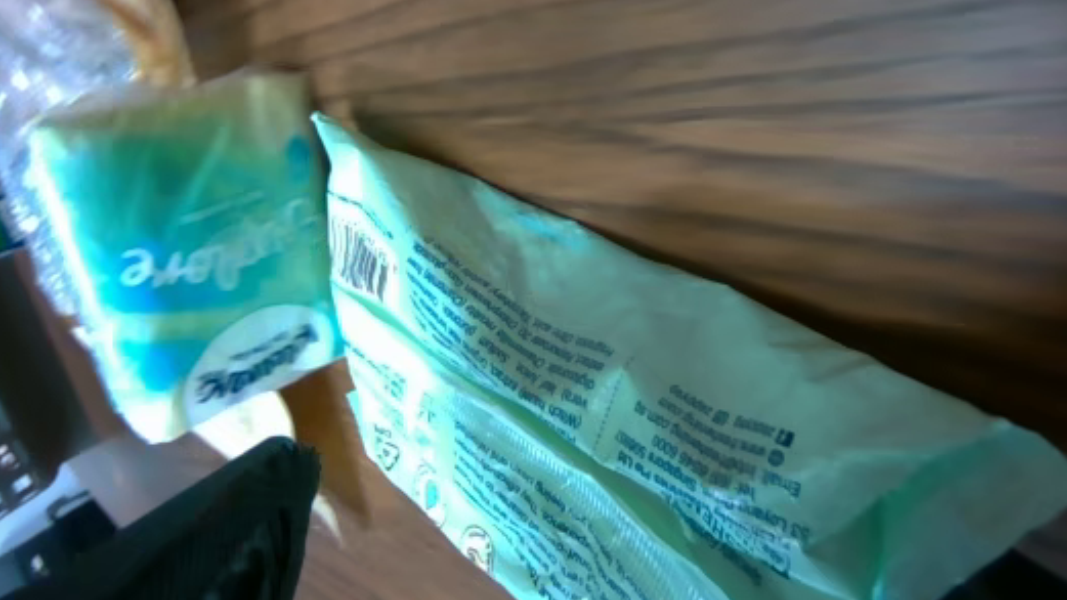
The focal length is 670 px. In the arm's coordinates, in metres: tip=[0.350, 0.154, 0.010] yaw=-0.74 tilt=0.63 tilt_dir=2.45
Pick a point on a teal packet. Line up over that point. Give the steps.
Teal packet: pixel (177, 173)
Where the gripper would land: (591, 447)
Error right in the picture ≈ -0.089 m
Error up in the picture ≈ 0.027 m
Picture right, in the arm's axes = (cos(yaw), sin(yaw)) = (cos(-0.74), sin(-0.74)) = (0.738, -0.674)
Picture up, in the arm's axes = (-sin(yaw), cos(yaw)) = (0.674, 0.738)
Move = error right × picture right + error up × picture up = -0.089 × (0.738, -0.674) + 0.027 × (0.674, 0.738) = (-0.047, 0.080) m
New position = tip + move = (0.350, 0.154) + (-0.047, 0.080) = (0.303, 0.234) m
Length of the move = √((-0.047)² + 0.080²) = 0.093 m
Already lined up (within 0.02 m)? 0.093 ≥ 0.02, so no
